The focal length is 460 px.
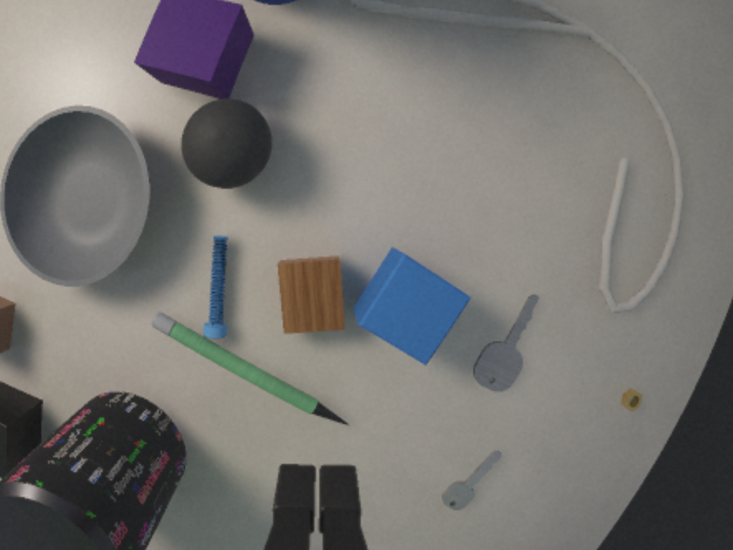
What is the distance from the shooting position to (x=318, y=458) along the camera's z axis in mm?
252

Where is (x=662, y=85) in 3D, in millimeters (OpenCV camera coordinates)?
(193, -123, 240)

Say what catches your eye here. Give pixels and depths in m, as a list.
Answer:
- can (86, 502): 0.140 m
- bowl (75, 196): 0.214 m
- key (503, 355): 0.250 m
- bolt (217, 290): 0.224 m
- block (409, 305): 0.205 m
- ball (225, 143): 0.183 m

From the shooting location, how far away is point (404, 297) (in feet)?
0.669

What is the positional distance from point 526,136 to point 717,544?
176.1 cm

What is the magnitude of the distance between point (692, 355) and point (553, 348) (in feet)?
0.404

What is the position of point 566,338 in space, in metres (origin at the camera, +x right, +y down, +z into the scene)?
(0.120, 0.036, 0.256)

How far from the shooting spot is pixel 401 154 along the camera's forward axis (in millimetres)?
232

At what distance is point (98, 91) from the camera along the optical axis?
0.211 metres

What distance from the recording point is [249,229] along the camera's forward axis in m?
0.230

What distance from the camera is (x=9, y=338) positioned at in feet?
0.721

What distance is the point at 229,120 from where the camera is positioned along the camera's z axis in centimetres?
18.3

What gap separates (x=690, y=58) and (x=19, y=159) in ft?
1.369

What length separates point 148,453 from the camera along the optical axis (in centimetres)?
19.7
